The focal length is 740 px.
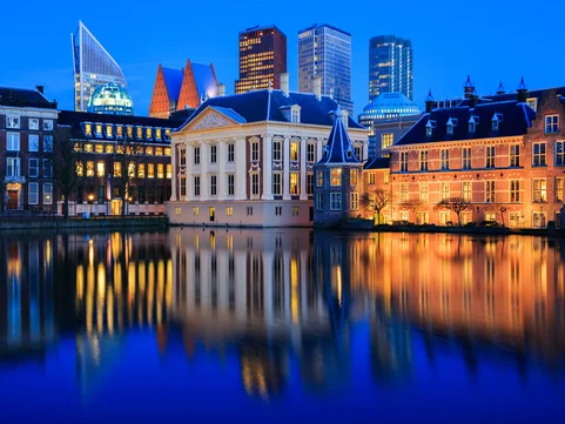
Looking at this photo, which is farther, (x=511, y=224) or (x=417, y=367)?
(x=511, y=224)

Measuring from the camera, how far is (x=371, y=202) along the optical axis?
78.6 meters

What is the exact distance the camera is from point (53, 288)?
25.9 metres

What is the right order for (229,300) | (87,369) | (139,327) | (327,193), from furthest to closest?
1. (327,193)
2. (229,300)
3. (139,327)
4. (87,369)

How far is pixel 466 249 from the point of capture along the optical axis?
44286 mm

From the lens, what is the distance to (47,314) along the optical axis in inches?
802

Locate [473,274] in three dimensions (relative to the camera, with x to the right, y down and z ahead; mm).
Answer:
(7581, 2466, 29793)

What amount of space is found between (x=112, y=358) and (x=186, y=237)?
153ft

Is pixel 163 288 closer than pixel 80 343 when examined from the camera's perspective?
No

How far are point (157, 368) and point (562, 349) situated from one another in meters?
8.47

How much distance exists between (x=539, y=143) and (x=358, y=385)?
189 feet

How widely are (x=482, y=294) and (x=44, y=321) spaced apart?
526 inches

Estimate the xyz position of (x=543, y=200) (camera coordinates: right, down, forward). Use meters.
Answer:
(22.78, -1.03, 65.87)

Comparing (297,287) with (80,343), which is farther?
(297,287)

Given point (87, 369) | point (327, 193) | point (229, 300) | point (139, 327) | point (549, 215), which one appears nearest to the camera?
point (87, 369)

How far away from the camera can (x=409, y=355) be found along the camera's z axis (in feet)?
50.6

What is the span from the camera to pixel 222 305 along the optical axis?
21.8 m

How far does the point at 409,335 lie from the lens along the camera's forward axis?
17.4 meters

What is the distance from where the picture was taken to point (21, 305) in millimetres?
21864

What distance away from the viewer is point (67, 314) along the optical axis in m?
20.4

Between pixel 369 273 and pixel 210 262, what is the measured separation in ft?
29.8

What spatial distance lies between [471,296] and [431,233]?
43629 mm

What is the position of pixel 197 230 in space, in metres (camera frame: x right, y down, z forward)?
(-8.83, 1.96, 77.45)
